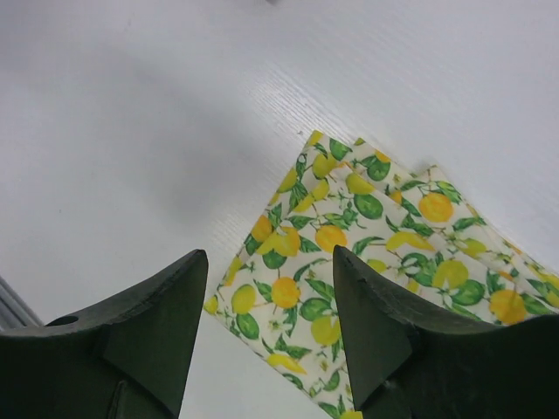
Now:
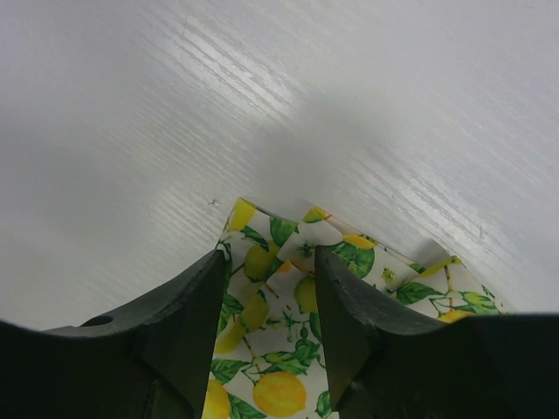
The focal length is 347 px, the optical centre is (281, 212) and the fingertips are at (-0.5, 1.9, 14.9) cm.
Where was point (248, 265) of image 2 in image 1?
[314, 166]
